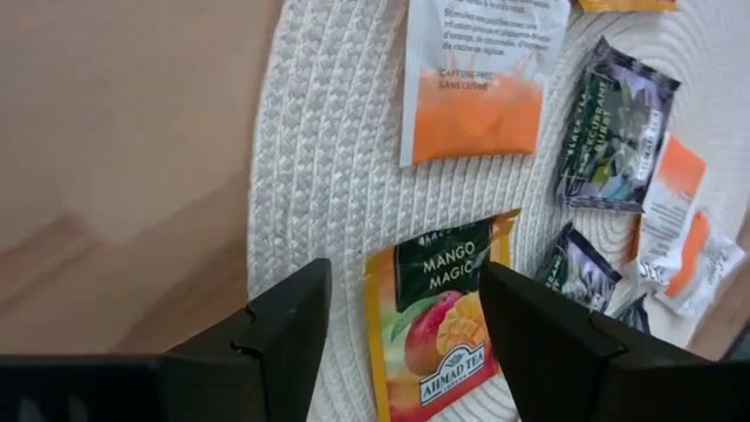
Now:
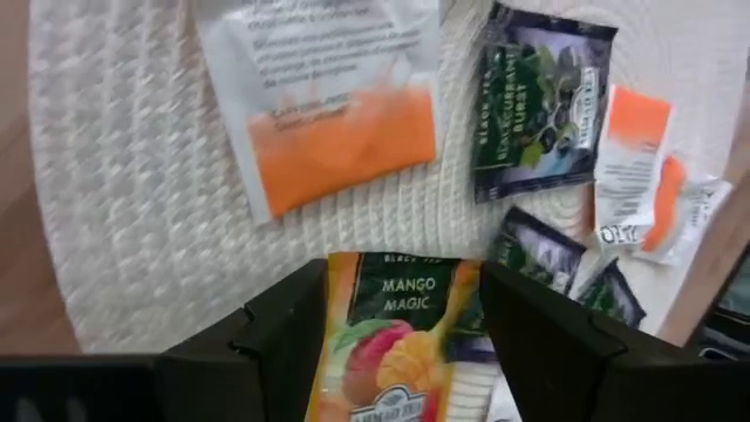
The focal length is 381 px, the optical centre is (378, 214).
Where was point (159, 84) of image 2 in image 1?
[363, 26]
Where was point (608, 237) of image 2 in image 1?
[642, 271]
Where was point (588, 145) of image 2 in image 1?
[644, 178]
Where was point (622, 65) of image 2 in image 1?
[677, 117]
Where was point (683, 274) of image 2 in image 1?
[692, 330]
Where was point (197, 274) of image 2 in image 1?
[344, 199]
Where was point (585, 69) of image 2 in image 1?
[653, 111]
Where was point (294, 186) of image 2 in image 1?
[433, 143]
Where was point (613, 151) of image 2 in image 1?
[660, 191]
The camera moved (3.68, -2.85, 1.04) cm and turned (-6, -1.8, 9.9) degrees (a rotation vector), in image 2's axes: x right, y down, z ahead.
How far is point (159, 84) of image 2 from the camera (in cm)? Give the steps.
Same point in image 1: (363, 26)
Lens distortion: small
Corrected for the turn = (363, 26) rotated by (6, 1.8, -9.9) degrees = (337, -21)
Disparity in x = 337 - 159 = 178 px
Pixels from centre = 337 - 378 = -41 px
Depth = (focal length * move right - pixels from centre * move ahead) / disparity = (381 * 3.68 - (-41) * 1.04) / 178 = (1402.08 - (-42.64)) / 178 = 1444.72 / 178 = 8.1 cm
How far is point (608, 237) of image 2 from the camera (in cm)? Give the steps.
Same point in image 1: (642, 271)
Lens distortion: small
Corrected for the turn = (642, 271) rotated by (6, 1.8, -9.9) degrees = (662, 184)
Disparity in x = 662 - 608 = 54 px
Pixels from centre = 662 - 378 = 284 px
Depth = (focal length * move right - pixels from centre * move ahead) / disparity = (381 * 3.68 - 284 * 1.04) / 54 = (1402.08 - 295.36) / 54 = 1106.72 / 54 = 20.5 cm
